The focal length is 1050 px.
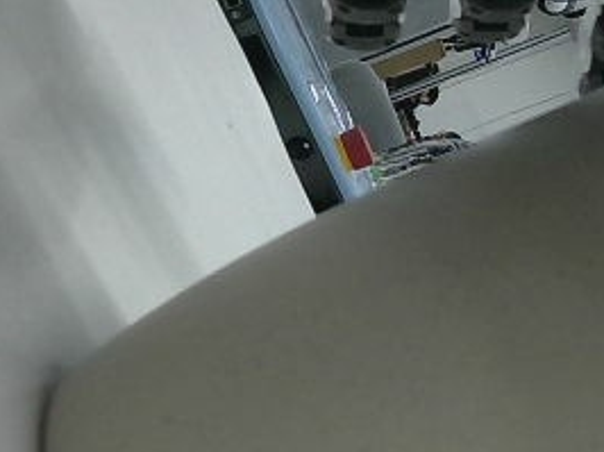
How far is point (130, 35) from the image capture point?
1.085 ft

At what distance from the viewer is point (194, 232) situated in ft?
1.038

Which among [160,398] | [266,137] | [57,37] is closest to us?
[160,398]

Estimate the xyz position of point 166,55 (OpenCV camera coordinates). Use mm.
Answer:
(-47, -60, 371)

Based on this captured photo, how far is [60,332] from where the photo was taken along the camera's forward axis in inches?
7.69

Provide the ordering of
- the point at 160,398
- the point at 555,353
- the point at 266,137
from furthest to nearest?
1. the point at 266,137
2. the point at 160,398
3. the point at 555,353

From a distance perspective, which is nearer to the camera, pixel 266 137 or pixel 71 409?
pixel 71 409

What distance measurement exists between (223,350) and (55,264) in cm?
6.1

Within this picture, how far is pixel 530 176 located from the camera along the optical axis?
0.490 ft

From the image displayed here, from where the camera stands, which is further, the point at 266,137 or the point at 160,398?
the point at 266,137

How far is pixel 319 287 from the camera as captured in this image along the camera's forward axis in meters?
0.154

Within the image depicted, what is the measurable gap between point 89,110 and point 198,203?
0.265ft

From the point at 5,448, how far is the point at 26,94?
88 mm

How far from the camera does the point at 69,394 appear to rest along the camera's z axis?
17.3 cm

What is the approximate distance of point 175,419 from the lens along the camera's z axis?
0.156 meters

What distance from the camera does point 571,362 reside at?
0.450ft

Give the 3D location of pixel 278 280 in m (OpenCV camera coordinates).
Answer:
(-0.003, 0.008, 0.160)

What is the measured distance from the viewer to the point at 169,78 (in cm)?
36.1

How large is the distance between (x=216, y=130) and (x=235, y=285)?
0.245 meters

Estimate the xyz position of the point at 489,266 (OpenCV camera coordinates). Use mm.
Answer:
(26, 6, 143)

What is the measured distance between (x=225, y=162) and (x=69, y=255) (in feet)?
0.633

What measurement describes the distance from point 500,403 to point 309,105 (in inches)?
21.47
